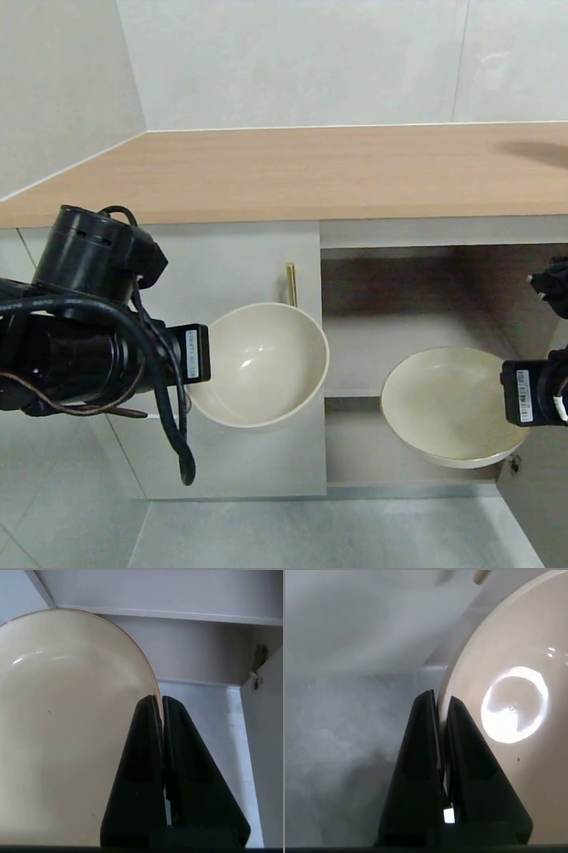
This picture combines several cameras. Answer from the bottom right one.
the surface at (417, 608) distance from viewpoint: 35 cm
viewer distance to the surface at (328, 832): 70 cm
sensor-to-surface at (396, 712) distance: 79 cm
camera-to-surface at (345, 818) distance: 71 cm
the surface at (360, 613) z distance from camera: 34 cm
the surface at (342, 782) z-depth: 72 cm
